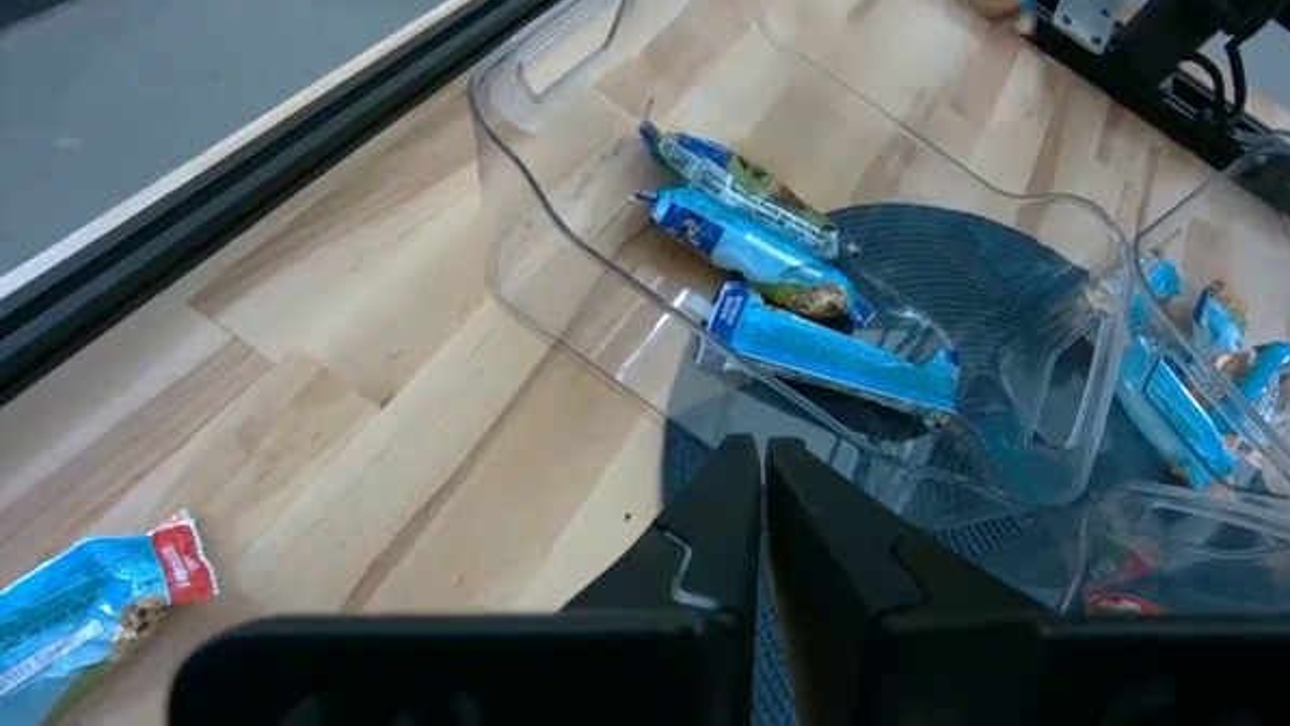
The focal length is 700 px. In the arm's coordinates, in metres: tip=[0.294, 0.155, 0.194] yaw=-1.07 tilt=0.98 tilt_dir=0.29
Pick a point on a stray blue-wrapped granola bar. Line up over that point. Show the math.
Stray blue-wrapped granola bar: pixel (83, 608)
Going straight down, the gripper lands at: (582, 667)
Gap right in the image ≈ -0.152 m
Gap up in the image ≈ 0.005 m
Image right, in the arm's axes = (cos(yaw), sin(yaw)) = (cos(-1.07), sin(-1.07)) = (0.480, -0.877)
Image up, in the arm's axes = (-sin(yaw), cos(yaw)) = (0.877, 0.480)
Move = gap right × image right + gap up × image up = -0.152 × (0.480, -0.877) + 0.005 × (0.877, 0.480) = (-0.069, 0.136) m
Goal = tip + move = (0.294, 0.155) + (-0.069, 0.136) = (0.225, 0.291) m
Length of the move = √((-0.069)² + 0.136²) = 0.153 m
Already lined up (within 0.02 m)? 0.153 ≥ 0.02, so no
